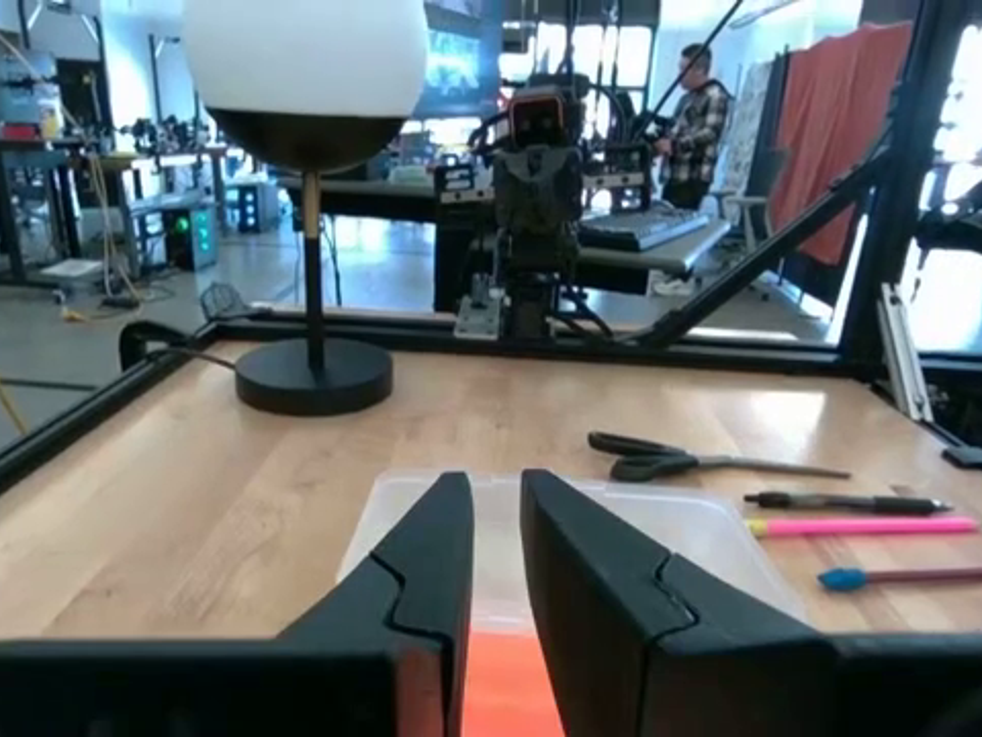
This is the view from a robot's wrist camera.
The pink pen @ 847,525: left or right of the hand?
Right
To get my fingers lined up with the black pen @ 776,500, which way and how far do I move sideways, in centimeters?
Right 23.9 cm
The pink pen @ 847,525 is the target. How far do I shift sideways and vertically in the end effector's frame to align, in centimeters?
Right 27.3 cm, down 19.2 cm
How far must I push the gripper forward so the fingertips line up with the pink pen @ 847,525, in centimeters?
29.0 cm
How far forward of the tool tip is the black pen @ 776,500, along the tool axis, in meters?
0.320 m
